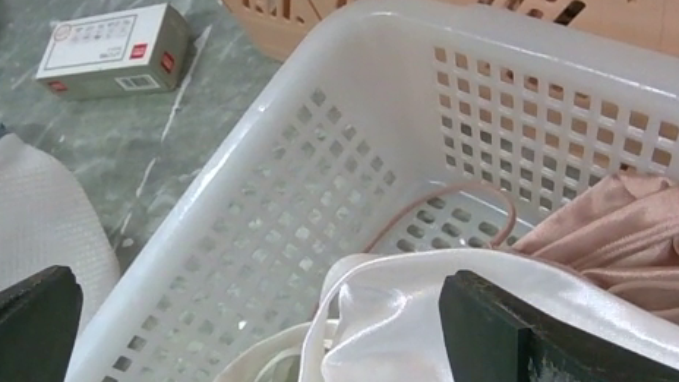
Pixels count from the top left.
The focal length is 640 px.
The gripper needs to line up with the pink satin garment seen at (x=644, y=234); what side-to-side move does that take? -> 140 millimeters right.
How much lateral travel brings the tool tip in line with the basket seen at (x=429, y=95)? -> 72 millimeters right.
How far ahead along the tool axis is the pink satin garment seen at (x=644, y=234) from the TCP? -> 61 millimeters.
